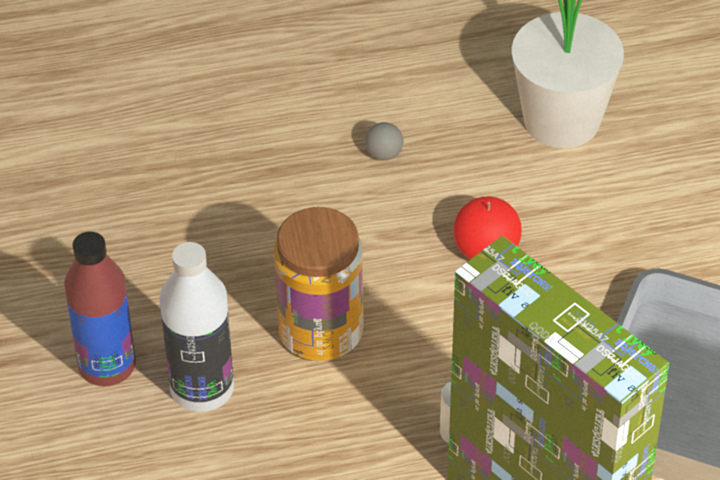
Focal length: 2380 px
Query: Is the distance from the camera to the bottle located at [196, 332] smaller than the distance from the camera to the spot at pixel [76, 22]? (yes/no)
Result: yes
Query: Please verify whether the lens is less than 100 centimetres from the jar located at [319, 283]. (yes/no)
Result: no
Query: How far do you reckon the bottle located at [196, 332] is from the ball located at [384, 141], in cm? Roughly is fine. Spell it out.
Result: thirty-seven centimetres
